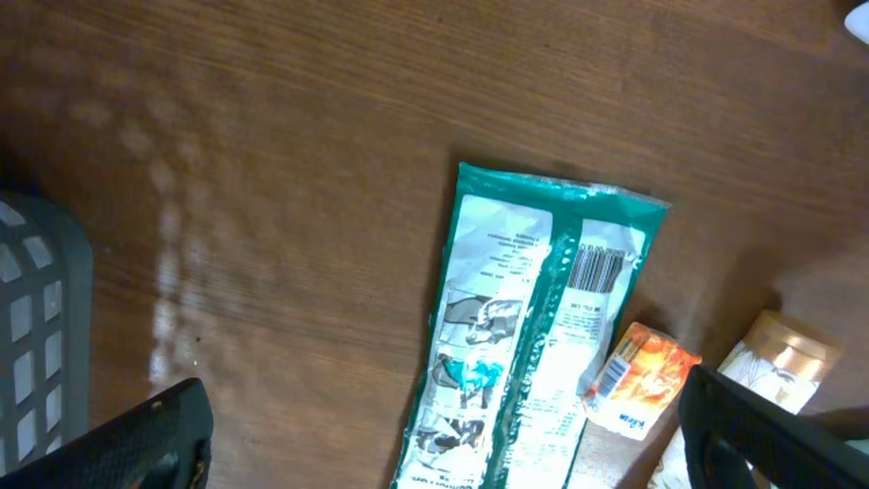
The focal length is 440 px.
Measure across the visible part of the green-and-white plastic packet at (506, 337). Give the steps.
Actual size ~ 12.7 cm
Endpoints: (431, 321), (604, 359)
Size in pixels = sqrt((604 - 431)**2 + (359 - 321)**2) = 177 px
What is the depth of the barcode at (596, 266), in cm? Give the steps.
Actual size ~ 2.9 cm
Endpoints: (593, 290), (600, 248)
Size in pixels = sqrt((600 - 593)**2 + (290 - 248)**2) = 43 px
Depth = focal length * actual size / size in pixels = 440 * 2.9 / 43 = 29.7 cm
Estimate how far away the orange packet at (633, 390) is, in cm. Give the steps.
Actual size ~ 7.7 cm
Endpoints: (608, 428), (669, 338)
Size in pixels = sqrt((669 - 608)**2 + (428 - 338)**2) = 109 px
Depth = focal length * actual size / size in pixels = 440 * 7.7 / 109 = 31.1 cm
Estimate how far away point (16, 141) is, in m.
0.271
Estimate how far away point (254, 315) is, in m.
0.306
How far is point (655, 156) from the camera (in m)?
0.289
